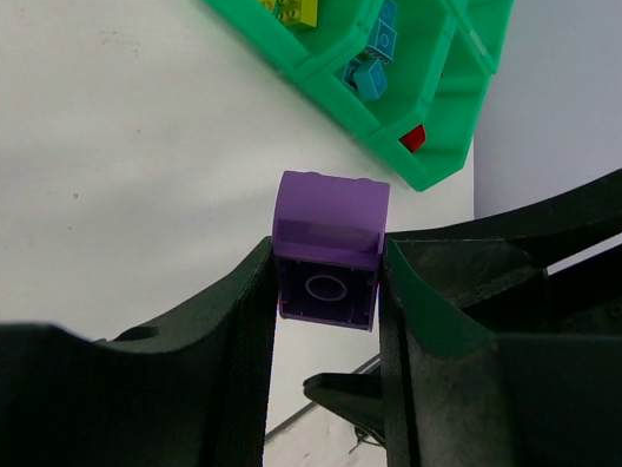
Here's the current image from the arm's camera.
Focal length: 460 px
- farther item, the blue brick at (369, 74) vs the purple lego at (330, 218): the blue brick
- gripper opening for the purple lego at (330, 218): 30 millimetres
